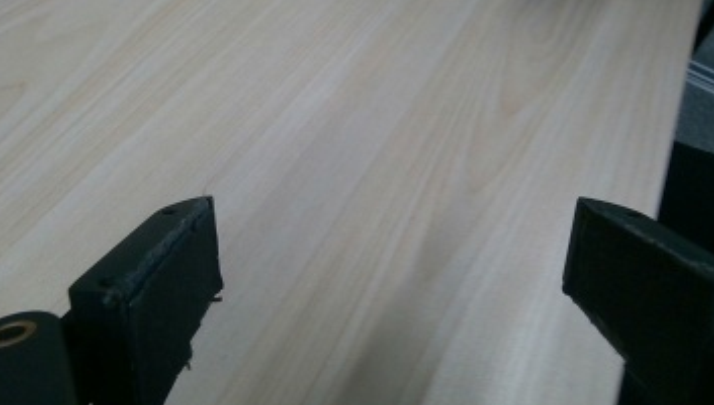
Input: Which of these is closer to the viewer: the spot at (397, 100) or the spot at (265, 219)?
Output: spot at (265, 219)
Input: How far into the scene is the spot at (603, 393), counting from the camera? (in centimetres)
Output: 13.9
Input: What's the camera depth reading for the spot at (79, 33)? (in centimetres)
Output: 18.0
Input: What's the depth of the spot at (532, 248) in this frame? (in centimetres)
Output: 16.0
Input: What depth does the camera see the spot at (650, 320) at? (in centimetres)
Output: 7.5
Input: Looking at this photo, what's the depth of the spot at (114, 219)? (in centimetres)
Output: 14.7
